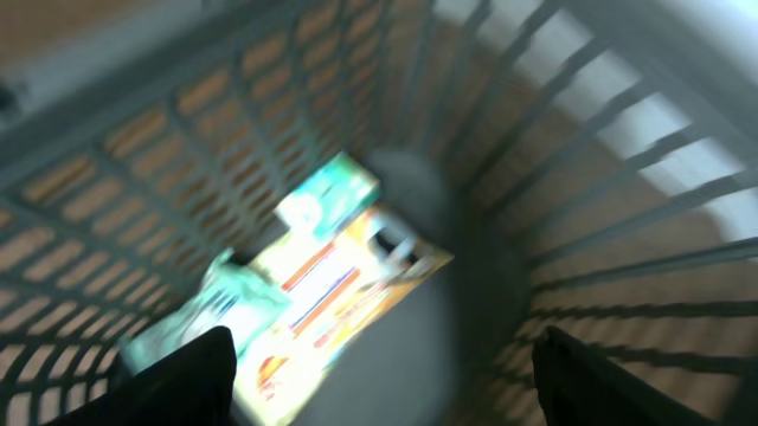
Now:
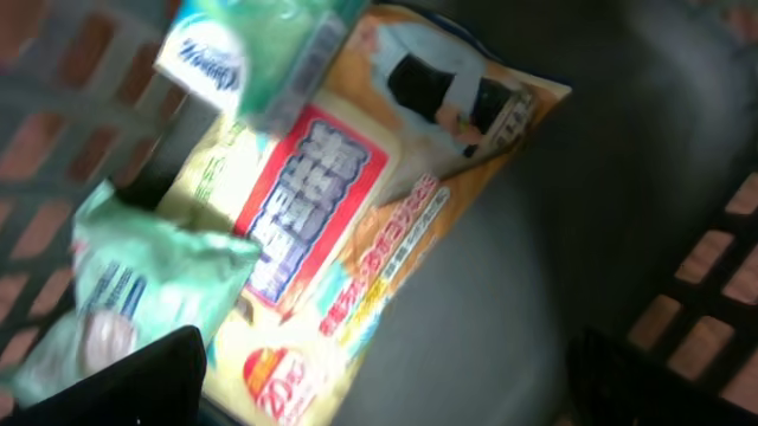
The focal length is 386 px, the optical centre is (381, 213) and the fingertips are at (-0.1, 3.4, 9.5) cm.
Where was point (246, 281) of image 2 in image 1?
[281, 314]
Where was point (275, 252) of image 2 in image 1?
[299, 302]
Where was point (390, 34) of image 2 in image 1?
[379, 216]
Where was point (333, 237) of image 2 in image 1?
[330, 301]
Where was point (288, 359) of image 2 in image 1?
[288, 362]
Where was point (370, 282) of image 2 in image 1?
[344, 326]
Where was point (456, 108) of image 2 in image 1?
[399, 255]
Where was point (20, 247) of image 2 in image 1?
[176, 270]
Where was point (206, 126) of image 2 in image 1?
[278, 235]
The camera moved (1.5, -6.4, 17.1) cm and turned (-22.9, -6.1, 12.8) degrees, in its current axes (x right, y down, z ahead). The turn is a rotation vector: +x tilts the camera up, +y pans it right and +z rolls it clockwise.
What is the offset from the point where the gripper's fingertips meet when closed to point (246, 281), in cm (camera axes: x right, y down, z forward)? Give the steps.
Match in image 1: (281, 314)
Lens distortion: small
Without the rotation = (281, 314) rotated by (22.9, 6.1, -12.8) degrees = (333, 172)
Disparity in y = 172 - 281 = -109 px
Pixels from centre = 172 - 213 = -41 px
Depth = (focal length · move down - pixels from centre · move ahead) / disparity = (386 · (-6.4) - (-41) · 17.1) / (-109) = (-2470.4 - (-701.1)) / (-109) = -1769.3 / (-109) = 16.2 cm
Right of the camera = (x - centre x) · depth / focal length = (246 - 381) · 16.2 / 386 = -5.7 cm
Down from the camera = (y - centre y) · depth / focal length = (281 - 213) · 16.2 / 386 = 2.9 cm
From the fingertips = (right, down, depth) - fingertips = (-5.7, 2.9, 16.2) - (-0.1, 3.4, 9.5) = (-5.6, -0.5, 6.7) cm
Between the fingers? no
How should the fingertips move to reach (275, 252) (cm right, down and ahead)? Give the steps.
Match in image 1: (299, 302)
Lens distortion: small
Without the rotation = (299, 302) rotated by (22.9, 6.1, -12.8) degrees = (346, 157)
Disparity in y = 157 - 252 = -95 px
Pixels from centre = 157 - 213 = -56 px
Depth = (focal length · move down - pixels from centre · move ahead) / disparity = (386 · (-6.4) - (-56) · 17.1) / (-95) = (-2470.4 - (-957.6)) / (-95) = -1512.8 / (-95) = 15.9 cm
Right of the camera = (x - centre x) · depth / focal length = (275 - 381) · 15.9 / 386 = -4.4 cm
Down from the camera = (y - centre y) · depth / focal length = (252 - 213) · 15.9 / 386 = 1.6 cm
From the fingertips = (right, down, depth) - fingertips = (-4.4, 1.6, 15.9) - (-0.1, 3.4, 9.5) = (-4.3, -1.8, 6.4) cm
Between the fingers? no
